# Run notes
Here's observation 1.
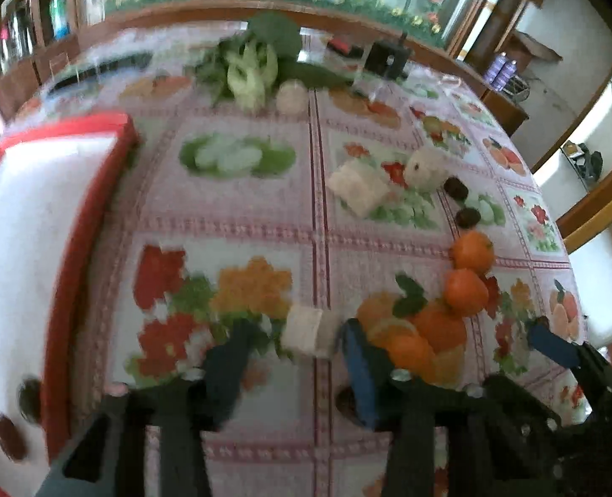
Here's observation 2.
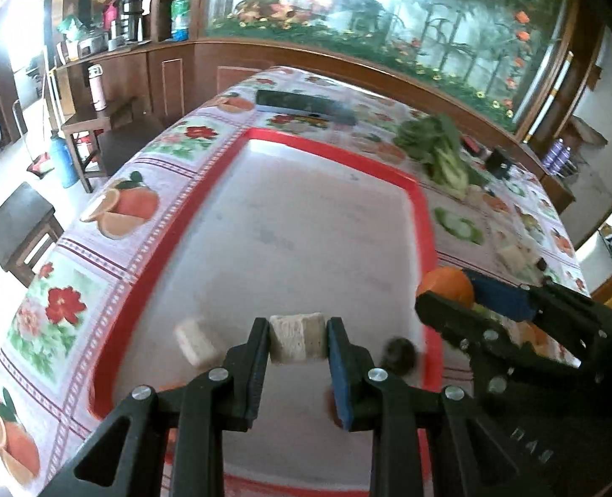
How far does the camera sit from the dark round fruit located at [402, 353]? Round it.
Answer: 15 cm, roughly.
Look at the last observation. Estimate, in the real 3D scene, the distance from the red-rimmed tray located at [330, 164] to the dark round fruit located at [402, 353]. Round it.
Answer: approx 21 cm
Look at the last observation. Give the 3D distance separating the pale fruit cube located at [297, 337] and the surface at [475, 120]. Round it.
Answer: I'd say 143 cm.
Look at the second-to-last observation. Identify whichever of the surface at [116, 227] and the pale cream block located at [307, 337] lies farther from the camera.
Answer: The surface at [116, 227] is deeper.
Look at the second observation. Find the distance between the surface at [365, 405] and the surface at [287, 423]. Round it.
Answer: About 9 cm, straight-line.
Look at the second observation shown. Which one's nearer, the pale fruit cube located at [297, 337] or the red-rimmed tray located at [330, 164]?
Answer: I'd say the pale fruit cube.
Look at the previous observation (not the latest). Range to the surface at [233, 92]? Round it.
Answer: Around 19 cm.
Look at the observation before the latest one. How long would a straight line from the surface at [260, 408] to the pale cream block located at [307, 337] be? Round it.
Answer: It's about 4 cm.
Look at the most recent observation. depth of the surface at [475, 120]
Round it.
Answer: 99 cm.
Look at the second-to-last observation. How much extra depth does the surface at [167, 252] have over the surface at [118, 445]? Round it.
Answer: 9 cm behind.
